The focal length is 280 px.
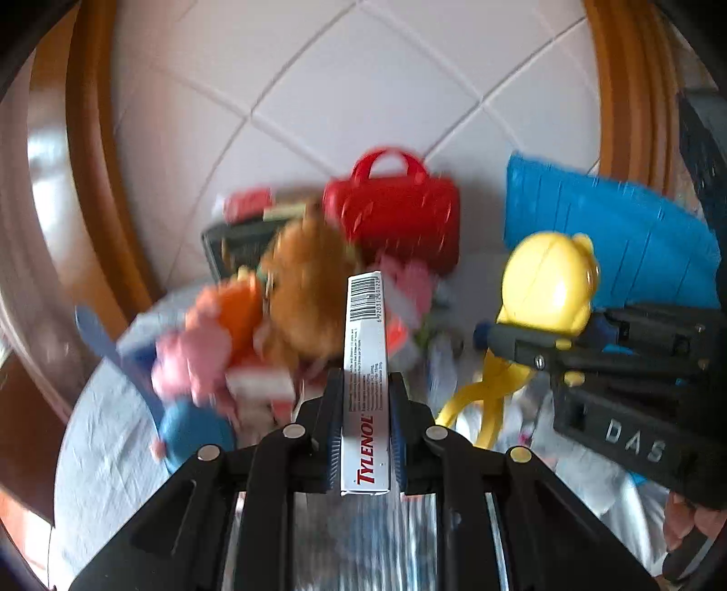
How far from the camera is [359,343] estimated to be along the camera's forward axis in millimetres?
118

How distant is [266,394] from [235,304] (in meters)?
0.11

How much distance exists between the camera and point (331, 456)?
0.243 feet

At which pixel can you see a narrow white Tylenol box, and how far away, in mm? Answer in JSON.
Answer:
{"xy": [367, 346], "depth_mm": 117}

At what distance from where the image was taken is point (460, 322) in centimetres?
48.1

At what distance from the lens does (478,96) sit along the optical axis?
1.608ft

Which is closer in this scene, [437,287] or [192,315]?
[192,315]

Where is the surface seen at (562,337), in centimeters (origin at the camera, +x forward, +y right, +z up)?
(9.5, 8.2, -1.3)

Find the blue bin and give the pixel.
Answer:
(604,227)

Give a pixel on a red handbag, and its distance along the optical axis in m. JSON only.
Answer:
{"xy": [395, 218], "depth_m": 0.503}

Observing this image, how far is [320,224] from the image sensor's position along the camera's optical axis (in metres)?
0.30

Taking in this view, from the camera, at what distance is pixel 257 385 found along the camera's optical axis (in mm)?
278

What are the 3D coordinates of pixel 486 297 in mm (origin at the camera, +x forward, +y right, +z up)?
(541, 253, 20)

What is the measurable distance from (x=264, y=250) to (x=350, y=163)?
0.27 m

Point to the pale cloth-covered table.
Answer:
[105,437]

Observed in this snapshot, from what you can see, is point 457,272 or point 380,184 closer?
point 380,184

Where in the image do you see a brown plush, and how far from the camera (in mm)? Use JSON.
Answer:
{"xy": [309, 282], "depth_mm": 282}

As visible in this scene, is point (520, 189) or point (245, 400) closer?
point (245, 400)

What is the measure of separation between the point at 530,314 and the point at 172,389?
1.006 feet

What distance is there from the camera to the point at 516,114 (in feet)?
1.68

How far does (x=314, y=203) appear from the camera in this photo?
525 millimetres

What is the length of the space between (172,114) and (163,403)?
63.7 cm

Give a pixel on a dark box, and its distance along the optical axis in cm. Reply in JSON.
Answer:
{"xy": [232, 250], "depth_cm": 52.0}
